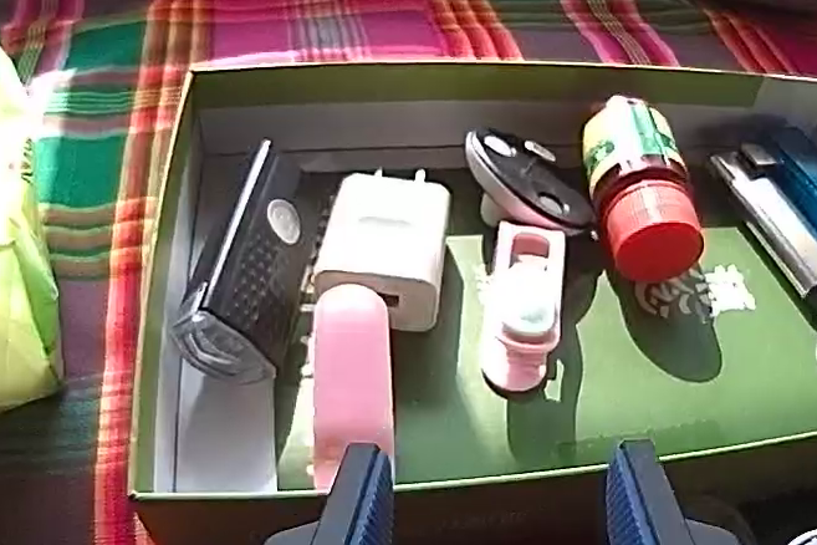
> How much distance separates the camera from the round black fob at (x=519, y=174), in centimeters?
~22.8 centimeters
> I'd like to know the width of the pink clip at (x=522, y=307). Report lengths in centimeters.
~1.9 centimeters
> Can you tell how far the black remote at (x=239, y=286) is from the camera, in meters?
~0.178 meters
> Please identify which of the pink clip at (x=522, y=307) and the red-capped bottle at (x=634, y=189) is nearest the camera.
the pink clip
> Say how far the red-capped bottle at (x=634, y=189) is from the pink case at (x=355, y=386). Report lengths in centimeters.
~10.3 centimeters
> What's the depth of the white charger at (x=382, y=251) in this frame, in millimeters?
~199 millimeters
